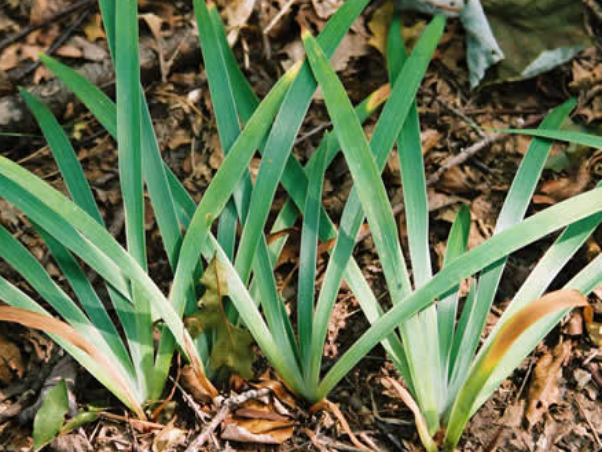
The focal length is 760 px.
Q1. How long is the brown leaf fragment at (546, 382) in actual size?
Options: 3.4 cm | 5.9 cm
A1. 5.9 cm

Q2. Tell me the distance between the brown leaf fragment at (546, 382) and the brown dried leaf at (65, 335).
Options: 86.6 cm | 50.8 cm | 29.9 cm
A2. 29.9 cm

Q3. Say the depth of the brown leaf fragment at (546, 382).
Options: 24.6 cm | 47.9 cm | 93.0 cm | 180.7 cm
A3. 47.9 cm

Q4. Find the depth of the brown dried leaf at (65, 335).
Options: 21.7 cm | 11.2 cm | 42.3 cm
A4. 42.3 cm

